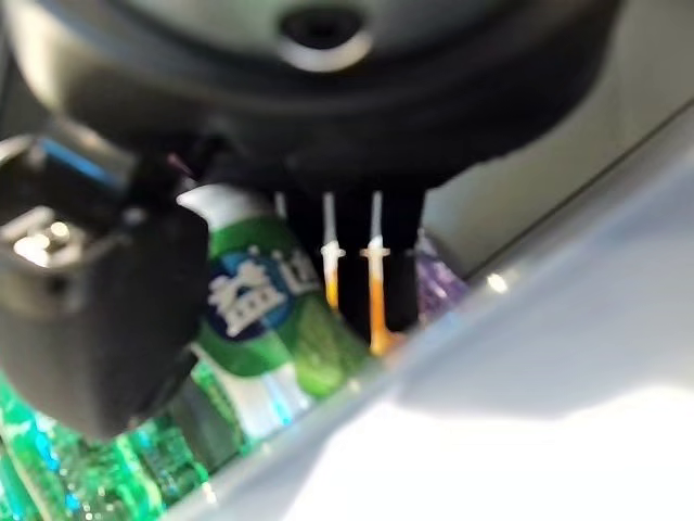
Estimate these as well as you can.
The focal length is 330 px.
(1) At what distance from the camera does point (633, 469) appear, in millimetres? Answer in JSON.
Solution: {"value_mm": 64}
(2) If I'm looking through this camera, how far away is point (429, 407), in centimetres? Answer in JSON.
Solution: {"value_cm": 6.8}
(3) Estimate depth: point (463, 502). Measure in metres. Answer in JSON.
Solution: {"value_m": 0.070}
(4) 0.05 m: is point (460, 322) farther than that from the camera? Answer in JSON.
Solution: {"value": true}
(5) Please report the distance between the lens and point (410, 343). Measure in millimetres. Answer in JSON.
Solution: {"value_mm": 74}
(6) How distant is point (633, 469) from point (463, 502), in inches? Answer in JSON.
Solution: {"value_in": 1.4}
